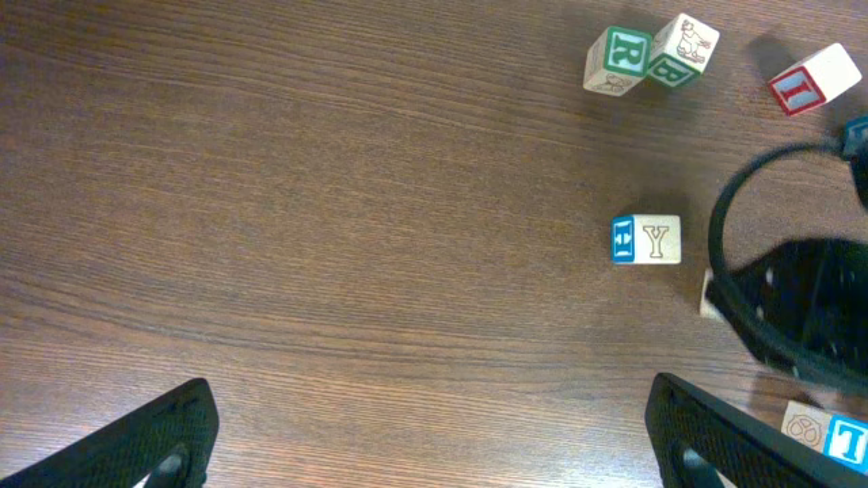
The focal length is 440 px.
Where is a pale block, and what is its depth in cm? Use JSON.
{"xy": [646, 235], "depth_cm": 27.3}
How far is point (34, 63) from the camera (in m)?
0.282
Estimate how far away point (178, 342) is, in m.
0.277
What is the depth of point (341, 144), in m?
0.293
